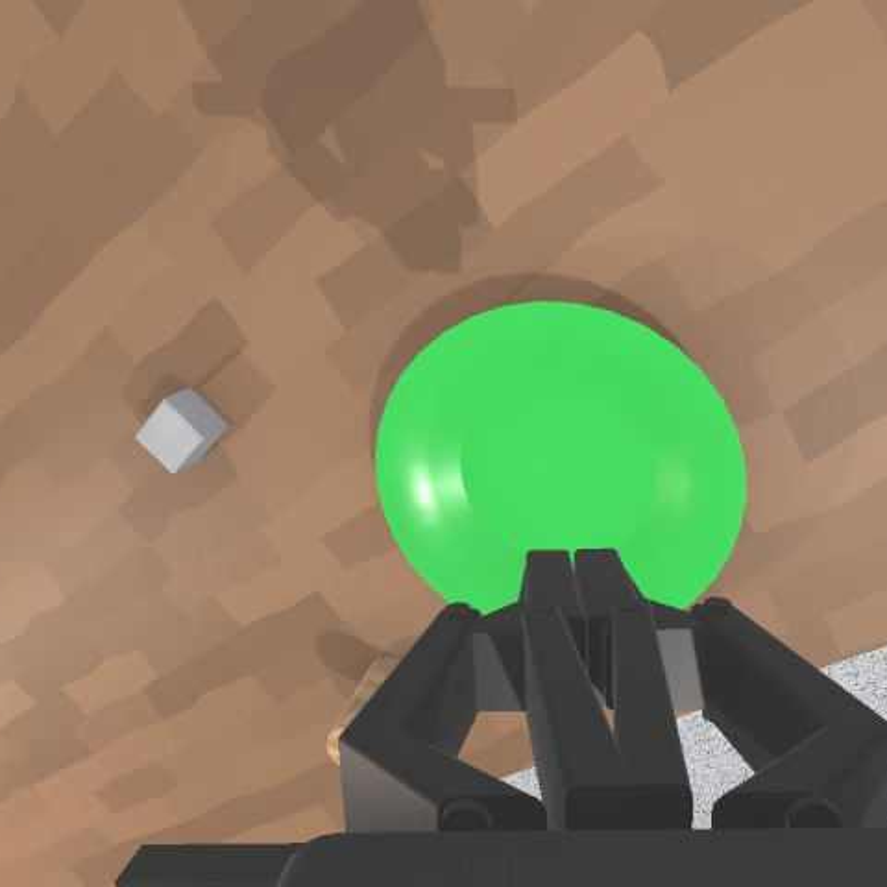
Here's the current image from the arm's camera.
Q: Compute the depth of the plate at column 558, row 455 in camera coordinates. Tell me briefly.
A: Maybe 12.0 inches.
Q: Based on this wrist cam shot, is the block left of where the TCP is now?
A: Yep.
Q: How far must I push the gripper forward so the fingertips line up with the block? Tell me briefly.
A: About 6.8 inches along the axis.
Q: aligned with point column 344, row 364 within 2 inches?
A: Nope.
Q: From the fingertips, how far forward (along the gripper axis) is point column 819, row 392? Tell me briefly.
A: 5.2 inches along the approach axis.
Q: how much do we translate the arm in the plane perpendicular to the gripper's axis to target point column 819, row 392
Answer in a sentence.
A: Slide 4.4 inches to the right and 1.3 inches up.
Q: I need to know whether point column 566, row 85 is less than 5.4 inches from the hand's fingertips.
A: Nope.
